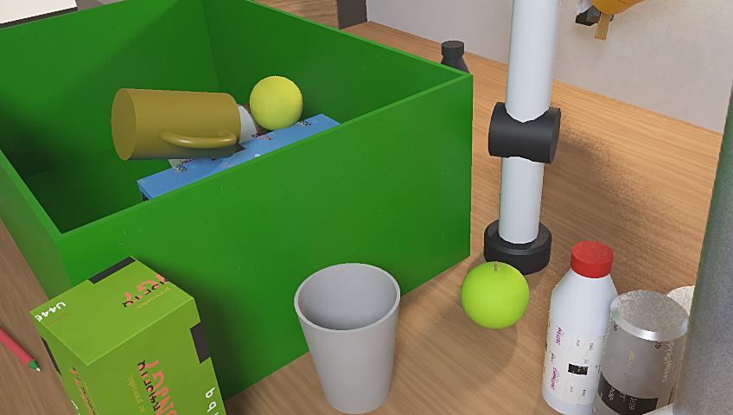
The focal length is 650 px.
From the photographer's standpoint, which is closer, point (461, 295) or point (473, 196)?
point (461, 295)

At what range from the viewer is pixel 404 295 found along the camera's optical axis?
0.702 metres

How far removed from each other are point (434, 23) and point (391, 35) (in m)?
0.114

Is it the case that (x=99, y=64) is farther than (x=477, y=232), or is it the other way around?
(x=99, y=64)

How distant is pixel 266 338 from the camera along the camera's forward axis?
59.8 centimetres

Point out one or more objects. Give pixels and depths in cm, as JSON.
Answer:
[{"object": "bottle", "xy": [578, 329], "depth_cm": 50.3}, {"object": "cup", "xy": [351, 353], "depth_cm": 51.9}, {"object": "mug", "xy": [172, 120], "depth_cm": 59.8}]

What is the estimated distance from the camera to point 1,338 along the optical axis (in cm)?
67.7

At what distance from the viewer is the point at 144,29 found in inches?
39.88

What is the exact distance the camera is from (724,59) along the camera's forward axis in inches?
35.99

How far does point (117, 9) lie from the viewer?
975mm

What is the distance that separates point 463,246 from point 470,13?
692 mm

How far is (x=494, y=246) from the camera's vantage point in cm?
71.0

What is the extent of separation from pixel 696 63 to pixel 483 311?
0.584 metres

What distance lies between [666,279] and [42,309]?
0.594m

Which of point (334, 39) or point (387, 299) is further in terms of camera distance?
point (334, 39)

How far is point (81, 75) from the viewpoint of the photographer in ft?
3.218

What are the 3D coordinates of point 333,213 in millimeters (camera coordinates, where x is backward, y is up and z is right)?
(-589, -6, -30)

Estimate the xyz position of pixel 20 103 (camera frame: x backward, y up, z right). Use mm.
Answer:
(-943, 151, -501)
